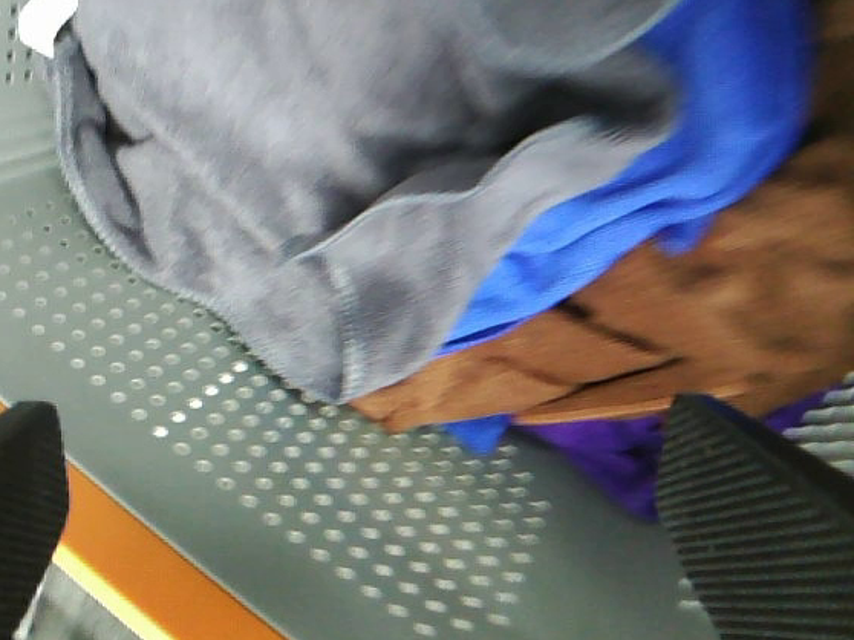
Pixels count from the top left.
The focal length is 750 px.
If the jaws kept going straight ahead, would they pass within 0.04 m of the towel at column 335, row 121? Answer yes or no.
yes
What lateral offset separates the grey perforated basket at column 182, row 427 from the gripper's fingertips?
left by 0.063 m
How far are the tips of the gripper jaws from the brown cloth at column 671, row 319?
0.163 m
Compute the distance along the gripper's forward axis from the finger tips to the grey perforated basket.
0.135 m
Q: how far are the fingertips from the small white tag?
0.253 m
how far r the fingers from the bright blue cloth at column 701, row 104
0.165 m
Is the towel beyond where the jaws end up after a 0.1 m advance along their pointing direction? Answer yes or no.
yes
